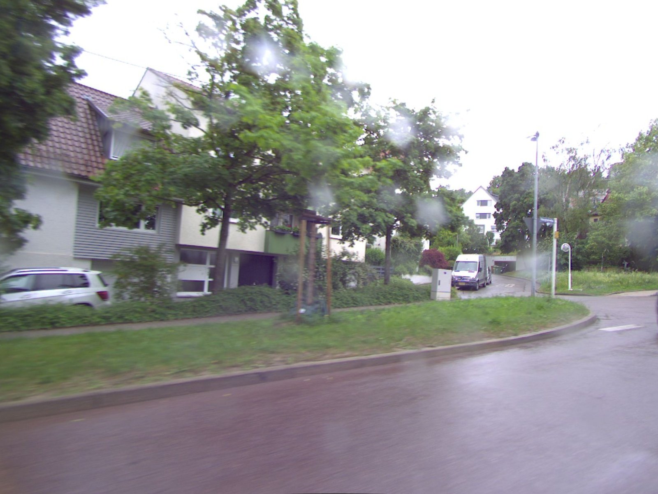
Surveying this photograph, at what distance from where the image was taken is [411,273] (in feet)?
101

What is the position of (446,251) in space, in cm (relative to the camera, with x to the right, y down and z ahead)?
(1204, 47, 4119)

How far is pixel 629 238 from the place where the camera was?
43.1 m

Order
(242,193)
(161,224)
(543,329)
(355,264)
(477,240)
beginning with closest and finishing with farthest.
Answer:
1. (543,329)
2. (242,193)
3. (355,264)
4. (161,224)
5. (477,240)

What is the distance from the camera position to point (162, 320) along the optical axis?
961 cm

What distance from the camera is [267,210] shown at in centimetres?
1271

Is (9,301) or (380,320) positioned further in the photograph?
(9,301)

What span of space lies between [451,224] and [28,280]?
563 inches

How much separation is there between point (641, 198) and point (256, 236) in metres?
32.3

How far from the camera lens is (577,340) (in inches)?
268

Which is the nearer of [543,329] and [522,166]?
[543,329]

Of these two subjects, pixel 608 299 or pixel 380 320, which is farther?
pixel 608 299

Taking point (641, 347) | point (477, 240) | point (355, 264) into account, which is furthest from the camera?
point (477, 240)

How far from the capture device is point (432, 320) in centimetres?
743

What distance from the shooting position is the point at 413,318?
7.46 m

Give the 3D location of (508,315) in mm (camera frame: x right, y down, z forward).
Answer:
(3614, 1319, 8042)

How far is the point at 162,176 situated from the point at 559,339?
1139 cm

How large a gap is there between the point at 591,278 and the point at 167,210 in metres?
27.0

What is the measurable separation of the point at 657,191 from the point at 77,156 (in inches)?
1575

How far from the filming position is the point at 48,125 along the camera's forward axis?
8.66 meters

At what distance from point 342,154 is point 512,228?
53.3 meters

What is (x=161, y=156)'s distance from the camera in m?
11.3

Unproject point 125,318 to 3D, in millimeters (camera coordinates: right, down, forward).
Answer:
(-4826, 1627, 9736)
